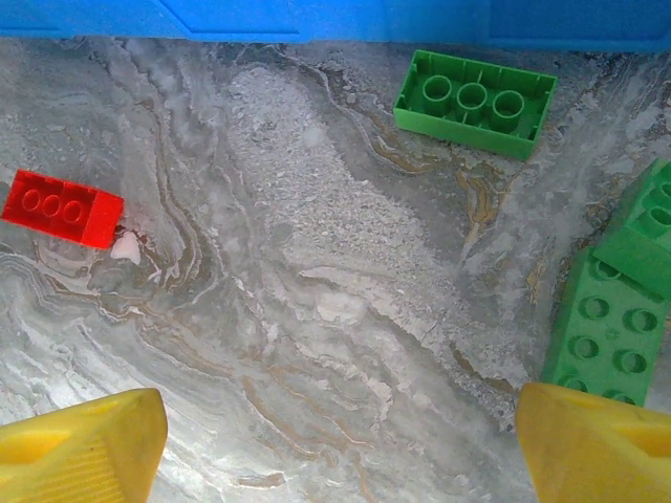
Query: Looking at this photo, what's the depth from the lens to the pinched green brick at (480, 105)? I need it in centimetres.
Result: 17.9 cm
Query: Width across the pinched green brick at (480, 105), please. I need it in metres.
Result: 0.035 m
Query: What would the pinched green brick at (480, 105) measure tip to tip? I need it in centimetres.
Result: 6.4 cm
